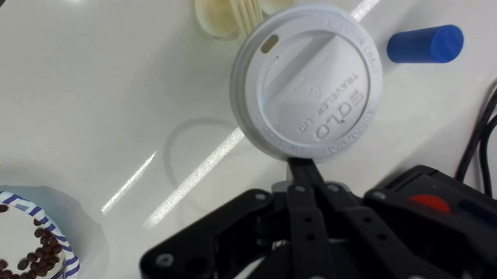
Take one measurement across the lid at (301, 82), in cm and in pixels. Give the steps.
Actual span ≈ 8.2 cm
Edges: (230, 82), (382, 82)
Apparent span = 382 − 230 = 152 px
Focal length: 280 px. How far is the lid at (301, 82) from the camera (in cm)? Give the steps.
Distance = focal length × actual span ÷ apparent span = 280 × 8.2 ÷ 152 = 15.1 cm
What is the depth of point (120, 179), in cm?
28.3
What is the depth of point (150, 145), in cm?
27.8
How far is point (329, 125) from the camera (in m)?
0.15
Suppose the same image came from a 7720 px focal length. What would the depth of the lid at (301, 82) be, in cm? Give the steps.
Distance = focal length × actual span ÷ apparent span = 7720 × 8.2 ÷ 152 = 416.5 cm
